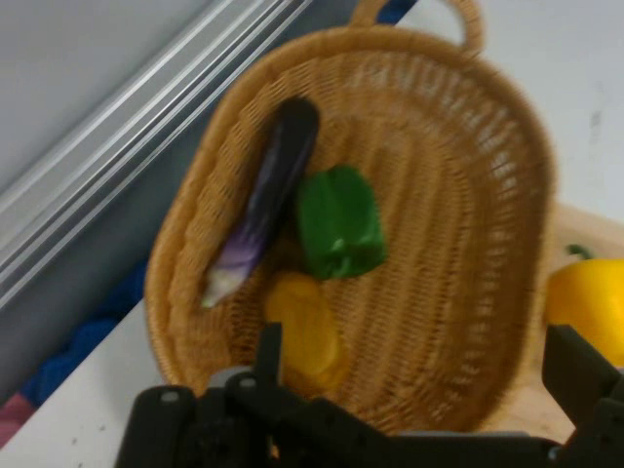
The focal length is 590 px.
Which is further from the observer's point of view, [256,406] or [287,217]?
[287,217]

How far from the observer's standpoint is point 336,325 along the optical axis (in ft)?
1.504

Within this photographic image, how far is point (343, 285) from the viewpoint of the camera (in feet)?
1.545

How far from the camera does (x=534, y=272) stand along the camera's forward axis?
40.6cm

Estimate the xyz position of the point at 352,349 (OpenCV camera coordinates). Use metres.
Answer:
(0.031, 0.089, 0.451)

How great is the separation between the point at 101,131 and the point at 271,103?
0.175m

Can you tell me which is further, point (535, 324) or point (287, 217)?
point (287, 217)

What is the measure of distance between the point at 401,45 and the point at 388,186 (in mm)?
115

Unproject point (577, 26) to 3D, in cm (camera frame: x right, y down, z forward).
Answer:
(25.9, -20.2, 58.2)

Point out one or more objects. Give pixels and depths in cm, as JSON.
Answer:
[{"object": "yellow pepper", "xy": [590, 303], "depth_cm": 40.6}, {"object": "purple eggplant", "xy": [274, 186], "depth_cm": 47.0}, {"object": "basket", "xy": [507, 186], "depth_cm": 46.1}, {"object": "orange-yellow pepper", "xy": [303, 327], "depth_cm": 40.9}, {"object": "green pepper", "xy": [336, 224], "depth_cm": 42.6}]

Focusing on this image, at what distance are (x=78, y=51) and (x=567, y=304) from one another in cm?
45.3

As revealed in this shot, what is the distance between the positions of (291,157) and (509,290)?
19.6 centimetres

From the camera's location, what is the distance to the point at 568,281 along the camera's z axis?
42.0cm

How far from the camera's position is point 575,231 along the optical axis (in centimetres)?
49.2

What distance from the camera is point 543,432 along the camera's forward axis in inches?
16.94

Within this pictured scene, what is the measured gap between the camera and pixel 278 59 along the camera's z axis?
0.471 metres

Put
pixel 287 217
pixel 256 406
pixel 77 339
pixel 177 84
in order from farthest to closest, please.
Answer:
pixel 77 339
pixel 177 84
pixel 287 217
pixel 256 406

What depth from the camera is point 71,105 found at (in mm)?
548
